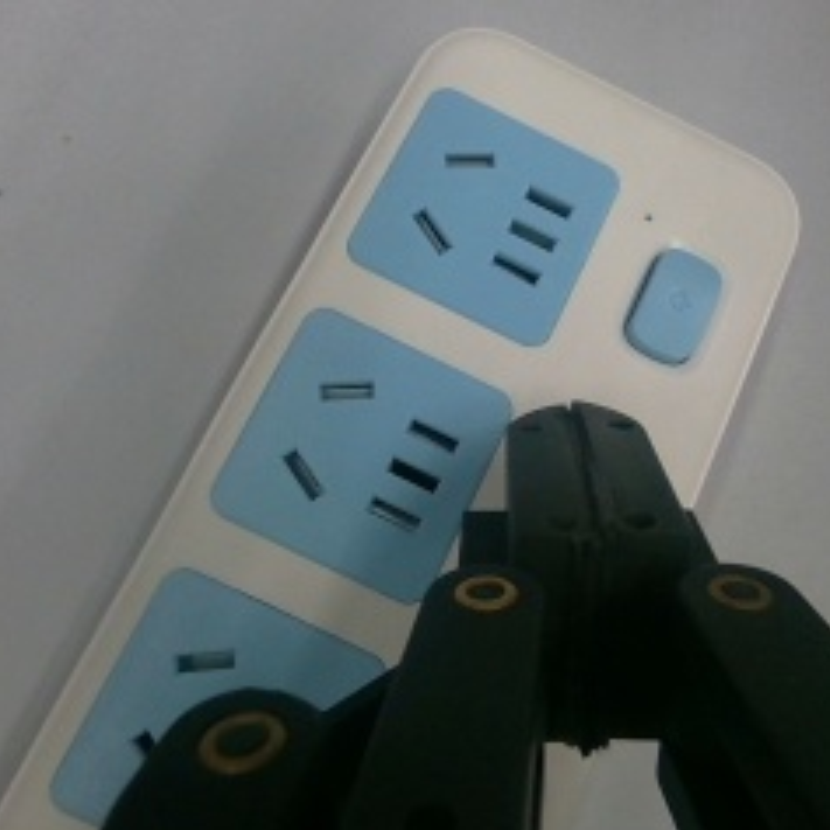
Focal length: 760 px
Cropping steadily from the left border, which object starts losing pixels first: the power strip or the blue button at (674, 302)? the power strip
Suppose two grippers wait at opposite side edges of the image. Which one, right or left, has the shorter reach to the power strip? right
